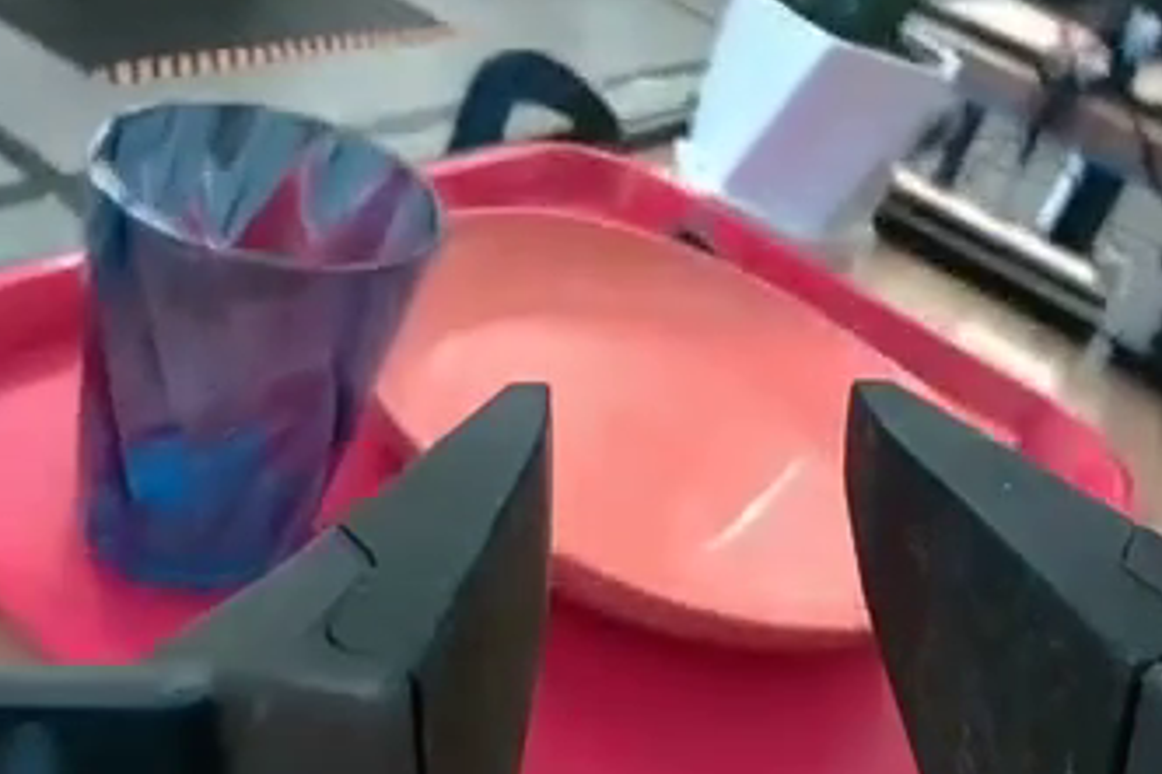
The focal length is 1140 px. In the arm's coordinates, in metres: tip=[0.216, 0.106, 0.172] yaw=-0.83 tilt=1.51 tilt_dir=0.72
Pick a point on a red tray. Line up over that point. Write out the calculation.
Red tray: at (715, 754)
Going straight down, the gripper lands: below the picture
Offset right in the picture ≈ 0.083 m
Offset up in the picture ≈ 0.147 m
Picture right, in the arm's axes = (cos(yaw), sin(yaw)) = (cos(-0.83), sin(-0.83)) = (0.675, -0.738)
Picture up, in the arm's axes = (-sin(yaw), cos(yaw)) = (0.738, 0.675)
Move = offset right · picture right + offset up · picture up = 0.083 · (0.675, -0.738) + 0.147 · (0.738, 0.675) = (0.165, 0.038) m
Target = tip + move = (0.216, 0.106) + (0.165, 0.038) = (0.381, 0.144) m
Length of the move = √(0.165² + 0.038²) = 0.169 m
Already lined up (within 0.02 m)? 0.169 ≥ 0.02, so no
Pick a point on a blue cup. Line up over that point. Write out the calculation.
Blue cup: at (264, 225)
Going straight down, the gripper lands: below the picture
Offset right in the picture ≈ -0.084 m
Offset up in the picture ≈ 0.207 m
Picture right, in the arm's axes = (cos(yaw), sin(yaw)) = (cos(-0.83), sin(-0.83)) = (0.675, -0.738)
Picture up, in the arm's axes = (-sin(yaw), cos(yaw)) = (0.738, 0.675)
Move = offset right · picture right + offset up · picture up = -0.084 · (0.675, -0.738) + 0.207 · (0.738, 0.675) = (0.096, 0.202) m
Target = tip + move = (0.216, 0.106) + (0.096, 0.202) = (0.312, 0.308) m
Length of the move = √(0.096² + 0.202²) = 0.224 m
Already lined up (within 0.02 m)? 0.224 ≥ 0.02, so no
